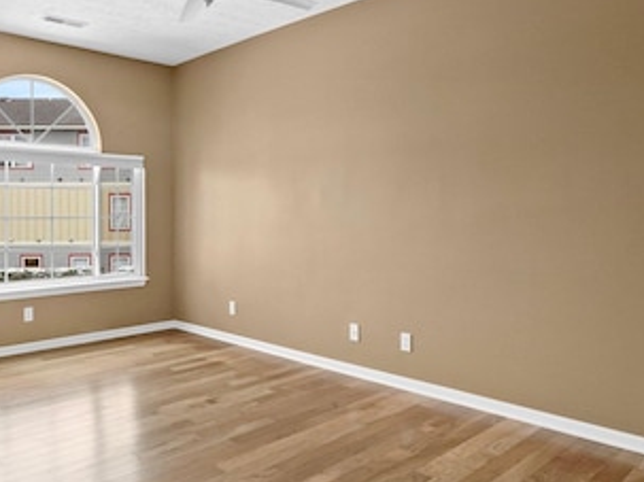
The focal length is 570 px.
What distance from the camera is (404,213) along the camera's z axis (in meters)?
4.20

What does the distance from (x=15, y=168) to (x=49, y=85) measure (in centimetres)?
84

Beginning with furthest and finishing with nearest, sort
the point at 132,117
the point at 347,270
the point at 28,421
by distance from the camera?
1. the point at 132,117
2. the point at 347,270
3. the point at 28,421

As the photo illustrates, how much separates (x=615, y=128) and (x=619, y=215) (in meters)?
0.47

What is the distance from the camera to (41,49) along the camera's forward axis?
15.7 ft

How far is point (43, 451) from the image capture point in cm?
284

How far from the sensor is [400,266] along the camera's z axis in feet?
13.9

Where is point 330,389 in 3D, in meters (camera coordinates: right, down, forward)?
(0.03, 1.06, 4.12)

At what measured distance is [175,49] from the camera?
17.5 ft

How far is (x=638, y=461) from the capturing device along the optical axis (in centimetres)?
316

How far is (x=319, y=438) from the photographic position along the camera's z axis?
10.6 feet

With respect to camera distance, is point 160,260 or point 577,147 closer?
point 577,147

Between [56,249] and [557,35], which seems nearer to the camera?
[557,35]

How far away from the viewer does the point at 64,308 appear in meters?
5.02

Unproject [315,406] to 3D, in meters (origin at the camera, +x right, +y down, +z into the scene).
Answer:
(-0.07, 1.07, 3.75)

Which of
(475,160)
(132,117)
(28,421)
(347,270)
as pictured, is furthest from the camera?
(132,117)

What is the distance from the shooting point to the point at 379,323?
14.3ft

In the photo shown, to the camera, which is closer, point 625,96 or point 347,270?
point 625,96

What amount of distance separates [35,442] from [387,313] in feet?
8.26

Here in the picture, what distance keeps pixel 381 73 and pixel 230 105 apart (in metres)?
1.70

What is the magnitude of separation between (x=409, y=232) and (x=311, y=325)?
1.21m

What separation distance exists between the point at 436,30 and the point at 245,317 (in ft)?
9.59

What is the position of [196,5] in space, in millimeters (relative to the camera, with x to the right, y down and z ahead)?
(-765, -1413, 3299)
